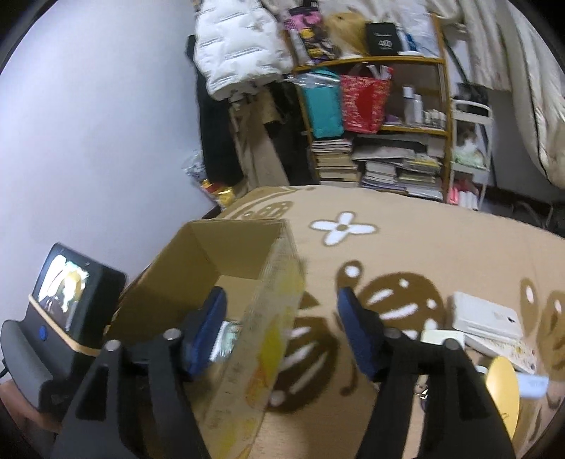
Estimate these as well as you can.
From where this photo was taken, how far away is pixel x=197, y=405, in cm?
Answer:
approximately 17.1 centimeters
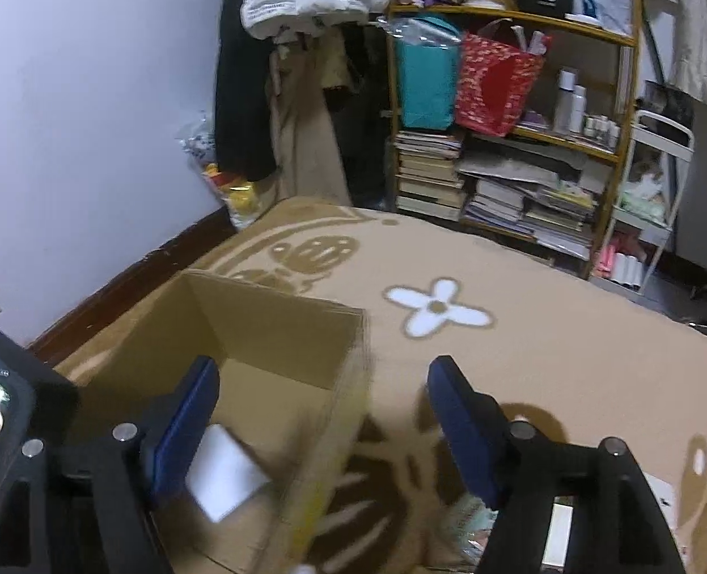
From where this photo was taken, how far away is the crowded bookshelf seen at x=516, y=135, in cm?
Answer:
approximately 83.4 centimeters
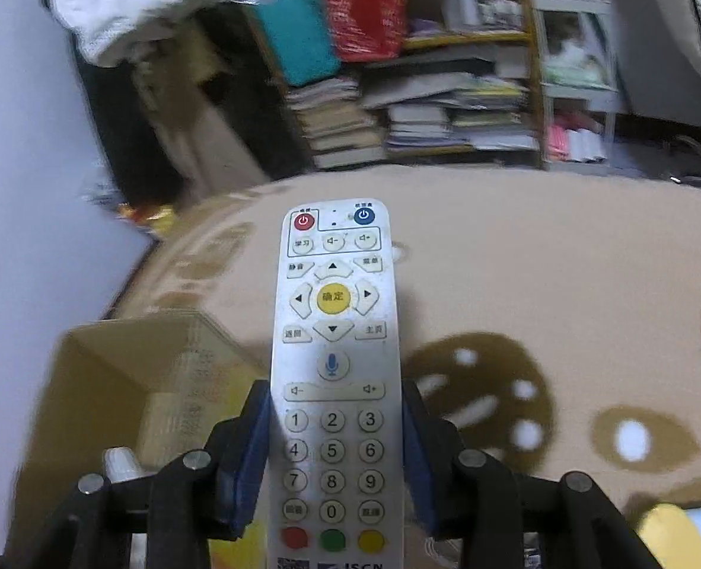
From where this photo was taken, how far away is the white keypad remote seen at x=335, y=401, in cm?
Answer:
approximately 10.8 centimeters
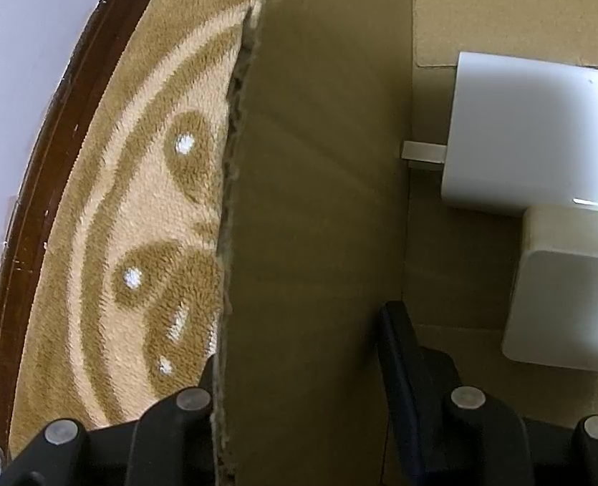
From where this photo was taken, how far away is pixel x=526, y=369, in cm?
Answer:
approximately 13.4 centimeters
